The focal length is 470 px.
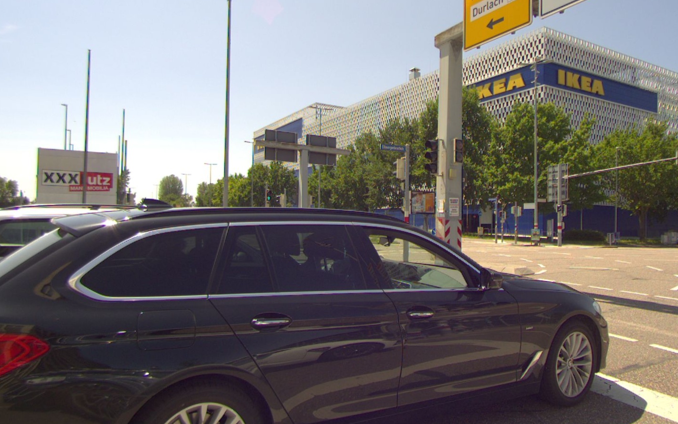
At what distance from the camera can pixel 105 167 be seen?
33.8 meters

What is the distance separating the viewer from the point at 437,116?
1151 centimetres

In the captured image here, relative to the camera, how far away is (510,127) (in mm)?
53769

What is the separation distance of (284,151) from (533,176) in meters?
31.1

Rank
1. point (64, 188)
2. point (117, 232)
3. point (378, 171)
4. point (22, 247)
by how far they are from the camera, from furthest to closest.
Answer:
point (378, 171) → point (64, 188) → point (22, 247) → point (117, 232)

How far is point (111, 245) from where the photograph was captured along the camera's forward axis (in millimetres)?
2225

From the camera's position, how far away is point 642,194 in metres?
53.1

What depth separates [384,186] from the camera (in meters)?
71.0

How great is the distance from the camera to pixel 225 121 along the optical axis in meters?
23.2

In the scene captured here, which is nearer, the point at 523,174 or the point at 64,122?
the point at 523,174

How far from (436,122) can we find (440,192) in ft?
5.54

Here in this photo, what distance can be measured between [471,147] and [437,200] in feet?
199

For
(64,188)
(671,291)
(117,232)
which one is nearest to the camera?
(117,232)

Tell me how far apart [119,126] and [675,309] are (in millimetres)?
45889

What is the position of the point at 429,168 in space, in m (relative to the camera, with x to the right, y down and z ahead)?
(2.21, -1.02, 11.45)

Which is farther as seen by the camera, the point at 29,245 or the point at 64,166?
the point at 64,166

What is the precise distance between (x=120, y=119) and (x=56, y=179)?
1305cm

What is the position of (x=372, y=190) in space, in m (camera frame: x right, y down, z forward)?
(5.51, -3.34, 77.34)

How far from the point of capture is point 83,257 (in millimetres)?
2127

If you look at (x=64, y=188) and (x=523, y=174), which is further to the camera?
(x=523, y=174)

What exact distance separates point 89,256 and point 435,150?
10068mm

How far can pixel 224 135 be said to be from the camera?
23.2 m

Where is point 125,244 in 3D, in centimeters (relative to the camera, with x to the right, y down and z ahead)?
(-100, 14, 218)
